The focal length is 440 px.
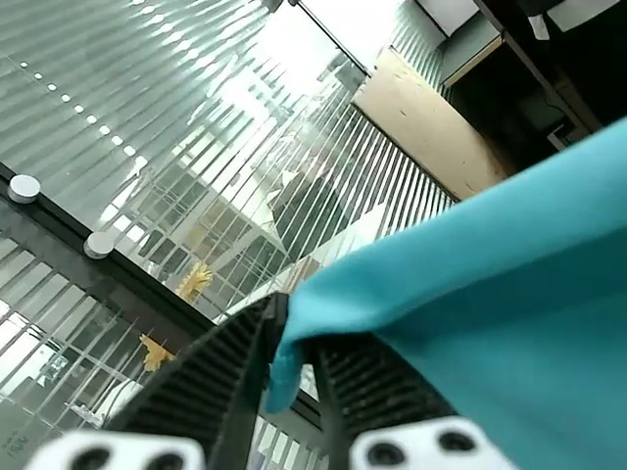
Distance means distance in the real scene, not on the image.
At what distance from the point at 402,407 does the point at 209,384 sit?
3.9 cm

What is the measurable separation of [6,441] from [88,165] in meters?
0.417

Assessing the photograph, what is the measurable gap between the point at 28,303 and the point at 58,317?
4.0 cm

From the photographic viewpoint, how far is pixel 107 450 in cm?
7.2

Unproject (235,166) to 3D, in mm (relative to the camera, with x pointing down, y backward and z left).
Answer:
(-148, -964, 169)

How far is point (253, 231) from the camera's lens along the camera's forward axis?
3.039ft

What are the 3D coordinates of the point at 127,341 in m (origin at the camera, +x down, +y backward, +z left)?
(0.152, -0.635, 0.265)

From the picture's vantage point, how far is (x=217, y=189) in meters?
0.905

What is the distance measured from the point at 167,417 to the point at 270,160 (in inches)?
39.28

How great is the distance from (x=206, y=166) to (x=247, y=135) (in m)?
0.169

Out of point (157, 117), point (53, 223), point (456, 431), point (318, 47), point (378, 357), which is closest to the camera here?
point (456, 431)

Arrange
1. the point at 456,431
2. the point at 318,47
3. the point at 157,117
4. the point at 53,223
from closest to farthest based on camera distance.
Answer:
the point at 456,431 < the point at 53,223 < the point at 157,117 < the point at 318,47

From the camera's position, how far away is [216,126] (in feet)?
3.204

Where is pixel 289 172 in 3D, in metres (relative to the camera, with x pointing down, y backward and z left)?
(-0.151, -1.076, 0.058)

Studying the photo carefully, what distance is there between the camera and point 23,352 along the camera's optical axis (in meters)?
0.558

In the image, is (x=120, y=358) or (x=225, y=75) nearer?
(x=120, y=358)

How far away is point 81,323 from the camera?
0.611m

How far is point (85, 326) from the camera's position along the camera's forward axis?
61.4 cm

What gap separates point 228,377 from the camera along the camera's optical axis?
94 mm

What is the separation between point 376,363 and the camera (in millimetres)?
99

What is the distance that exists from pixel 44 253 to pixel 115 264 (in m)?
0.090

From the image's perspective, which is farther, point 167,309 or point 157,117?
point 157,117

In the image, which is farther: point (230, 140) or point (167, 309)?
point (230, 140)
